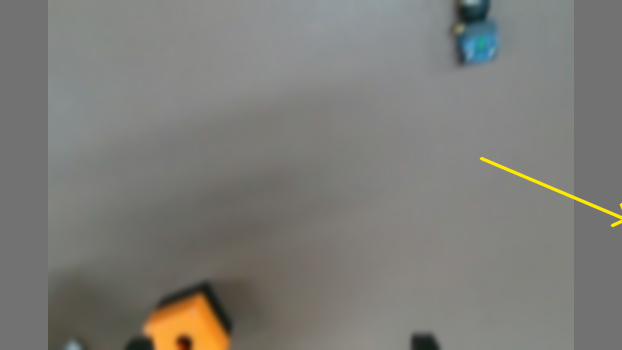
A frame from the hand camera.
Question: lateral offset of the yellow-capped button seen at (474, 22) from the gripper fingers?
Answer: Right: 179 millimetres.

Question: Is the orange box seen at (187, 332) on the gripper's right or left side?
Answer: Left.

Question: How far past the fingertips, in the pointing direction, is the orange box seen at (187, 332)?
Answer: 337 millimetres.

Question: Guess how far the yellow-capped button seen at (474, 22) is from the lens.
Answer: 439 millimetres.

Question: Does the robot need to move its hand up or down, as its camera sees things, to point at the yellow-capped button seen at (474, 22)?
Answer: Up.

